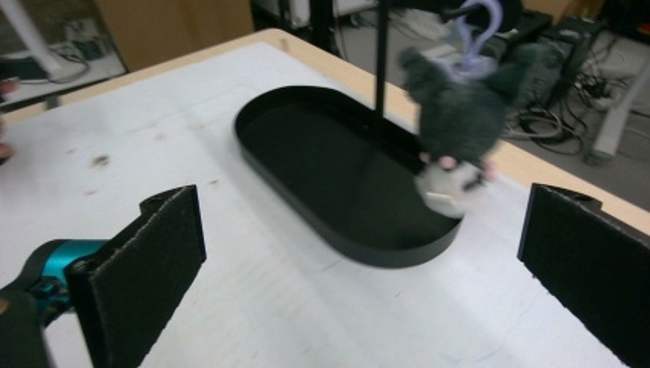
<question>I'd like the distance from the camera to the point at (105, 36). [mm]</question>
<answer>About 1961 millimeters from the camera.</answer>
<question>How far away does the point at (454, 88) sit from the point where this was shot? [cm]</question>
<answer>Maybe 23.7 centimeters.</answer>
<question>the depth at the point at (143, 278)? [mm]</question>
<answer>Estimated at 65 millimeters.</answer>
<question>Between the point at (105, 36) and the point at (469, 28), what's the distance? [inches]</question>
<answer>Best guess: 93.0 inches.</answer>
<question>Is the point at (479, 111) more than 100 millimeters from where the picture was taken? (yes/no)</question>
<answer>yes</answer>
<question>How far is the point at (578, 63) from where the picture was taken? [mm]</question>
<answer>1427 millimeters, roughly.</answer>
